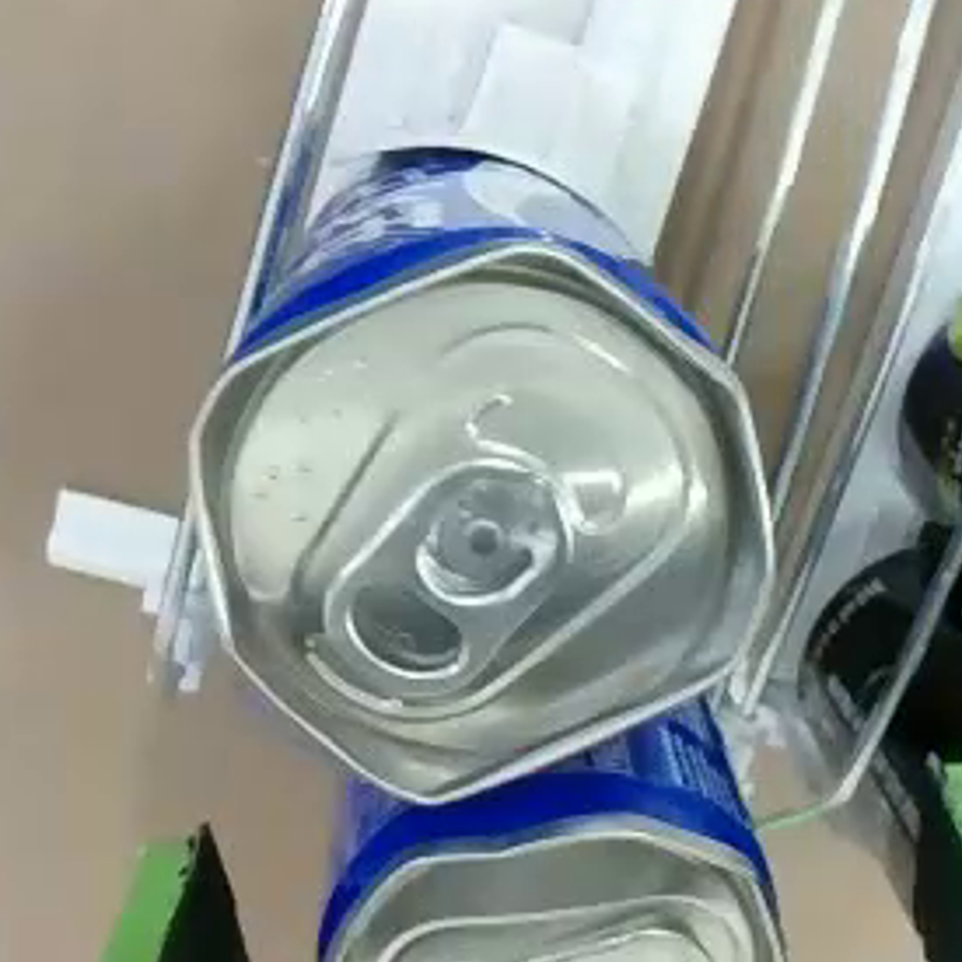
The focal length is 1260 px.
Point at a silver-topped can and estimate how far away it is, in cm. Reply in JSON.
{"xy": [487, 505], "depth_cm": 10.6}
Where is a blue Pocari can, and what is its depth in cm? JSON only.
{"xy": [550, 949], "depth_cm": 12.2}
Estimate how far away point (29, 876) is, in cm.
28.2
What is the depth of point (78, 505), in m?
0.250
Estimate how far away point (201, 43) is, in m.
0.224
